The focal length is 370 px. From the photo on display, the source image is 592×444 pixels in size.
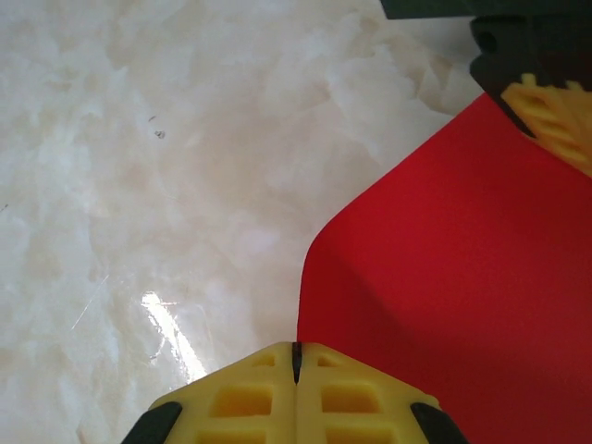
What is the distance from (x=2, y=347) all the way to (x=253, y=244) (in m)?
0.114

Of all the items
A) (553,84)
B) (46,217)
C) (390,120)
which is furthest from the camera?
(46,217)

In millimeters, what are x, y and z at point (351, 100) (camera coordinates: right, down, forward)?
(23, -51, 147)

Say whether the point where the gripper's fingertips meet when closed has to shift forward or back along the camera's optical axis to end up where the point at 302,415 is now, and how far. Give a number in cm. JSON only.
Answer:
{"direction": "back", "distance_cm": 3.2}

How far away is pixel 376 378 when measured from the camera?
0.072 m

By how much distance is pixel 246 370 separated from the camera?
2.99 inches

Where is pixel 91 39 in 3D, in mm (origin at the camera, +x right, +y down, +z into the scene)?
(-106, -97, 186)

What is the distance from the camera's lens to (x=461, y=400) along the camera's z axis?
0.359 feet

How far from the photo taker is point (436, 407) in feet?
0.206

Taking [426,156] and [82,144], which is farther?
[82,144]

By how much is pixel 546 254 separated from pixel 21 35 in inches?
10.59

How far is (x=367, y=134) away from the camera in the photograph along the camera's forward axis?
141 mm

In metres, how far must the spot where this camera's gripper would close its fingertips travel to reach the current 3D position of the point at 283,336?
0.035

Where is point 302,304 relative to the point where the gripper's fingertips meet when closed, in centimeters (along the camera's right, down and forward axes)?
(0.1, -0.8, 3.5)

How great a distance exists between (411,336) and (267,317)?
0.161 feet

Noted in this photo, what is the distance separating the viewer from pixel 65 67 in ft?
0.606

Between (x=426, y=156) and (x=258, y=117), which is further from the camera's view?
(x=258, y=117)

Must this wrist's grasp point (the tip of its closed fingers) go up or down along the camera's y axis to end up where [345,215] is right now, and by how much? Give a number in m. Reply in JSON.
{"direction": "up", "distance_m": 0.039}

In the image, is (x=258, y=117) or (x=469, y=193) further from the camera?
(x=258, y=117)

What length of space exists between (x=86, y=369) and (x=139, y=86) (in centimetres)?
12.6

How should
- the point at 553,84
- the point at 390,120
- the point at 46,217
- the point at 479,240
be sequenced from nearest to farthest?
the point at 553,84 → the point at 479,240 → the point at 390,120 → the point at 46,217

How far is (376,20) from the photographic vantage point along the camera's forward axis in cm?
15.5

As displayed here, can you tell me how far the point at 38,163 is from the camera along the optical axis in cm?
17.1

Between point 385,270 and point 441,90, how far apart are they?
7.5 centimetres

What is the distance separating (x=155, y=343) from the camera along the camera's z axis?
5.35 inches

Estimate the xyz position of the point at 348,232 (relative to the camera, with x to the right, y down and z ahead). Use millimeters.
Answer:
(19, 2, 131)

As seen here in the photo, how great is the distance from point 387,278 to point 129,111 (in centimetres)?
13.7
